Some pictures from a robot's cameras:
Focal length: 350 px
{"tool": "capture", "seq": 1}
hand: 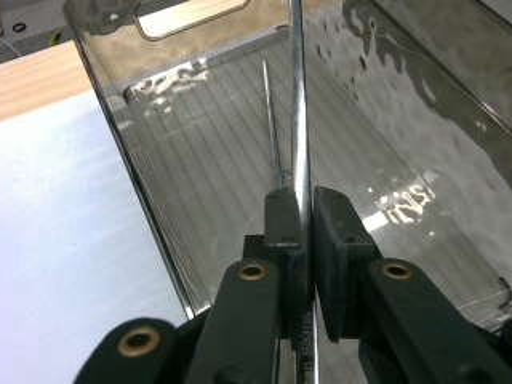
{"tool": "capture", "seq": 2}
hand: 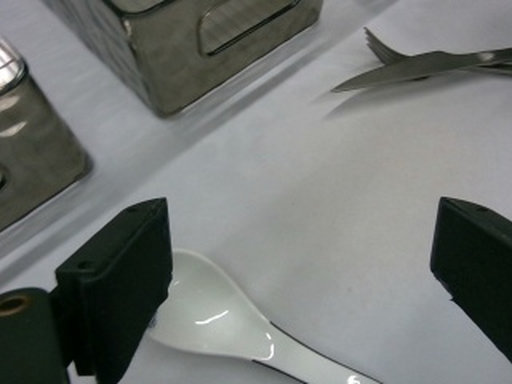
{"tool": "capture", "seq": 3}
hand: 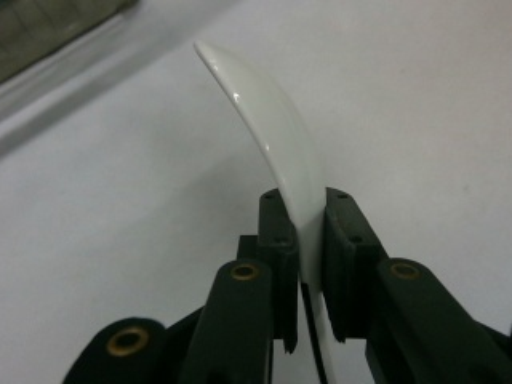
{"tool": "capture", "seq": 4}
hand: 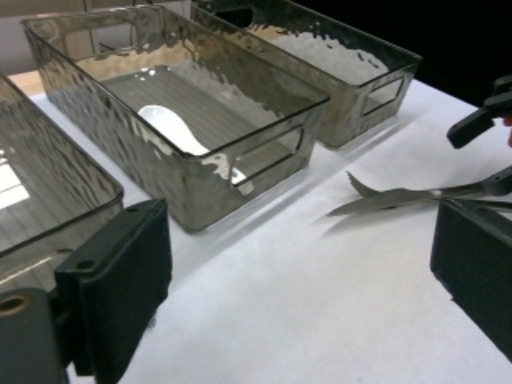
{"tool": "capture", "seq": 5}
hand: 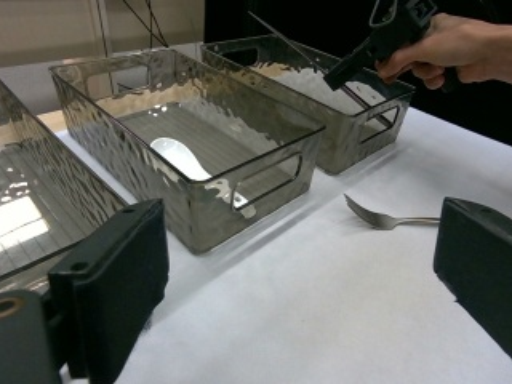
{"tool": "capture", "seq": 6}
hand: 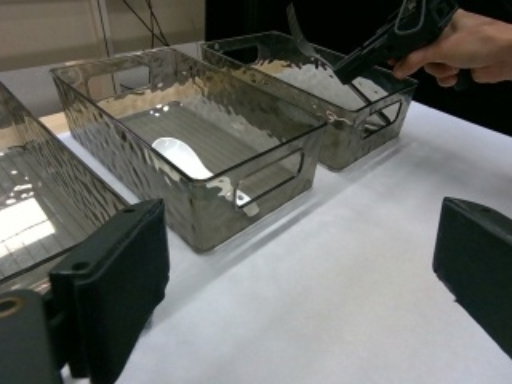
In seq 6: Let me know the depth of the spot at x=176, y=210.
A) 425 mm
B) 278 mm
B
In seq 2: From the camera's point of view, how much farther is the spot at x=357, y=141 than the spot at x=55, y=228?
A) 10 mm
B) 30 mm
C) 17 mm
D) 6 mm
B
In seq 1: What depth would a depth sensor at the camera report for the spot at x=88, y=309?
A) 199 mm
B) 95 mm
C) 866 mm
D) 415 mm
A
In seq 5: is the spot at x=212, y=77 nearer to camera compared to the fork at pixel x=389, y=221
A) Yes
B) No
B
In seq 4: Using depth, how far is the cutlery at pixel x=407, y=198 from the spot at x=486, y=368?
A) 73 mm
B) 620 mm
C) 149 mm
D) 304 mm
C
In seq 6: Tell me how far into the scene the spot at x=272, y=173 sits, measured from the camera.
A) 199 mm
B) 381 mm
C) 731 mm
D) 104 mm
B
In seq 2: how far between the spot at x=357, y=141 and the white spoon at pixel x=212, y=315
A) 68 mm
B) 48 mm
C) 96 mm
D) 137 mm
D
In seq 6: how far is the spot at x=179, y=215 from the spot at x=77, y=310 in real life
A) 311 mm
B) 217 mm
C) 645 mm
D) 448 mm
B
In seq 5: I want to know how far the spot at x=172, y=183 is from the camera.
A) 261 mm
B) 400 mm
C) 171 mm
A
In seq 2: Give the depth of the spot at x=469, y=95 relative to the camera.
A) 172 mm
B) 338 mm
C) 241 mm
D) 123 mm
C
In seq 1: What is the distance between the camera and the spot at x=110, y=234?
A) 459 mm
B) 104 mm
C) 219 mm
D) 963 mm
C
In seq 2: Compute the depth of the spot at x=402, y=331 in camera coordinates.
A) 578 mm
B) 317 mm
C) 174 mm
C
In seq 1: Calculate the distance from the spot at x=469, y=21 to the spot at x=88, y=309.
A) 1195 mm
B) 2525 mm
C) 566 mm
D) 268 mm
D
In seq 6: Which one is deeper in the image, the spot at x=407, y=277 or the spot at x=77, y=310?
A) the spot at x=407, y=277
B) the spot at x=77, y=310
A
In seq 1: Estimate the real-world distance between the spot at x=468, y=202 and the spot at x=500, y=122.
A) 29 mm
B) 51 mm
B
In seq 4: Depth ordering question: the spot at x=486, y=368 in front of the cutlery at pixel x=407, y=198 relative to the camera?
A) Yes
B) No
A
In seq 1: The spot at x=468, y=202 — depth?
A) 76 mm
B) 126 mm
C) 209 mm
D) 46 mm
C
